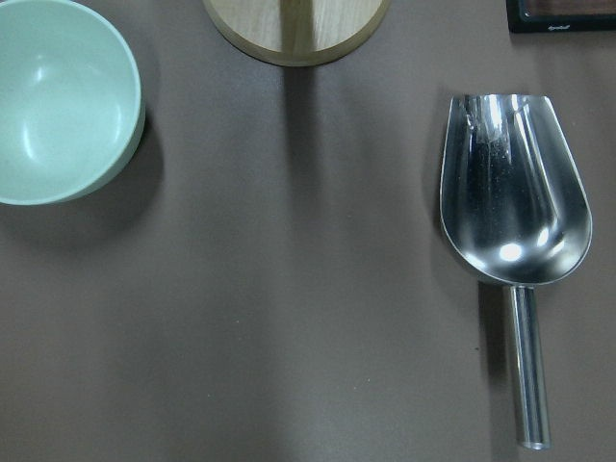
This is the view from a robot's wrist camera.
70 cm — is pixel [195, 328] closer than that to the camera? Write 1 for yes and 0 for no.
1
what is distance of pixel [290, 295] to the camera
I need it in centimeters. A rough figure will do. Leave out the unit.
32
Please compute the straight-line distance between pixel [233, 449] and pixel [290, 295]. I need it in centimeters. A rough figure will do. Leave out the unit.
11
